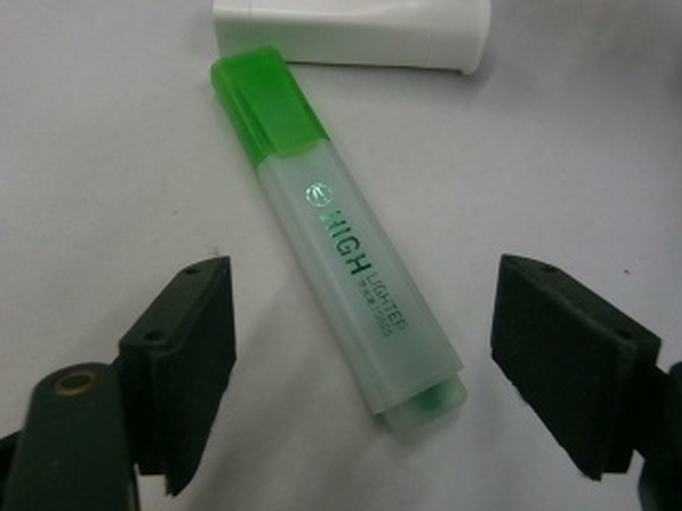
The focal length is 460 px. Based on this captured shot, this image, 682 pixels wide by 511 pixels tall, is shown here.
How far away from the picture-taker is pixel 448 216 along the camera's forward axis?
149mm

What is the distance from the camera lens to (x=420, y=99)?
167 millimetres

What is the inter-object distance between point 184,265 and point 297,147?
46mm

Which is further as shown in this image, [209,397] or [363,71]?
[363,71]

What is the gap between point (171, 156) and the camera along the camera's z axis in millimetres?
143

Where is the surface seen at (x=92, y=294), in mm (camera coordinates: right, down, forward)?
(-67, 11, 122)

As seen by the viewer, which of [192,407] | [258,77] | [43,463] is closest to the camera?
[43,463]

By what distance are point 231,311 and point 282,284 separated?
0.039 metres

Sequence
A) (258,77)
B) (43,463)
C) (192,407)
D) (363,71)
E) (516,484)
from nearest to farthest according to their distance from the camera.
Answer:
(43,463) < (192,407) < (516,484) < (258,77) < (363,71)

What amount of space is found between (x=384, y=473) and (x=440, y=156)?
0.101m

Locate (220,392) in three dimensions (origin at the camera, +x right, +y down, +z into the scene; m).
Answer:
(-0.023, 0.026, 0.086)

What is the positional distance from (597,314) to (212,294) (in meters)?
0.064

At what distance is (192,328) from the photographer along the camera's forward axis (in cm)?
7.1

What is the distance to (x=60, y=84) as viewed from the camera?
147mm

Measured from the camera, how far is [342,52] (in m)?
0.157

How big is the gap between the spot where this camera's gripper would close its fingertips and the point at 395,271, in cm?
1.2

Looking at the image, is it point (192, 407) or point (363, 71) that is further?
point (363, 71)

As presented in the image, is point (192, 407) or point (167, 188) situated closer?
point (192, 407)

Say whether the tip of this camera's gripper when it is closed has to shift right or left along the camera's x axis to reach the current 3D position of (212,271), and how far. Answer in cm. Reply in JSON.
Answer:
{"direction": "left", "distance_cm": 3.1}

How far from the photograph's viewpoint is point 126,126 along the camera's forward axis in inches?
5.70

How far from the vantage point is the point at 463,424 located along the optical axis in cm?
12.4

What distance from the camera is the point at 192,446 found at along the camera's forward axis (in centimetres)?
7.2

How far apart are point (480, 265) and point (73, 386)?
11.5 cm

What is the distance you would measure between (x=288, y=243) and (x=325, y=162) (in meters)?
0.026

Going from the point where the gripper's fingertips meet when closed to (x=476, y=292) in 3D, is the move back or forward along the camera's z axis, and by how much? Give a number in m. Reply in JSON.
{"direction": "forward", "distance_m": 0.026}

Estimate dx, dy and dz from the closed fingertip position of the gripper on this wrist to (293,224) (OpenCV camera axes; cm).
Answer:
(-2.0, -1.6, 1.5)

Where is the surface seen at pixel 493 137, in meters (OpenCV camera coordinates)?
(0.054, -0.042, 0.165)
